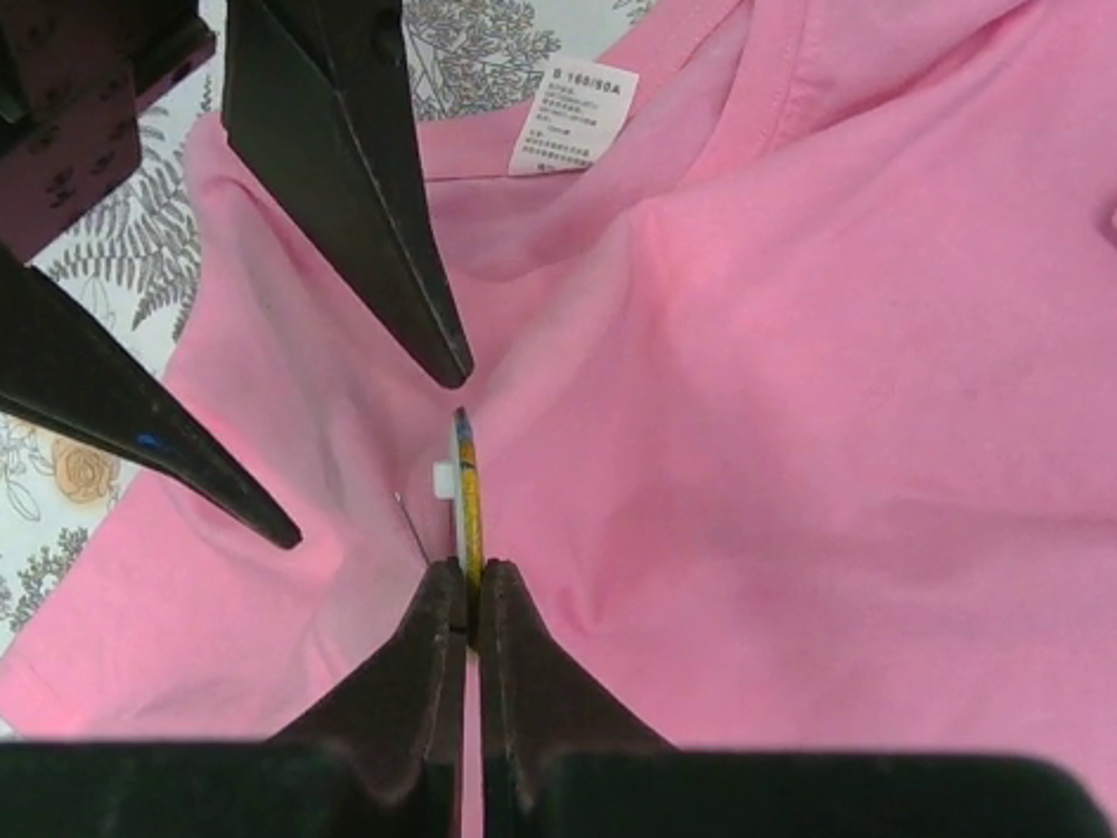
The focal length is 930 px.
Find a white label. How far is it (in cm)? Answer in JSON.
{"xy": [583, 98], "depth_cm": 29.4}
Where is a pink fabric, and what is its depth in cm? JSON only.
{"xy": [860, 439], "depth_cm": 26.9}
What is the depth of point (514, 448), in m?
0.274
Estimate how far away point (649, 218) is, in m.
0.282
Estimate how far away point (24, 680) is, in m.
0.346
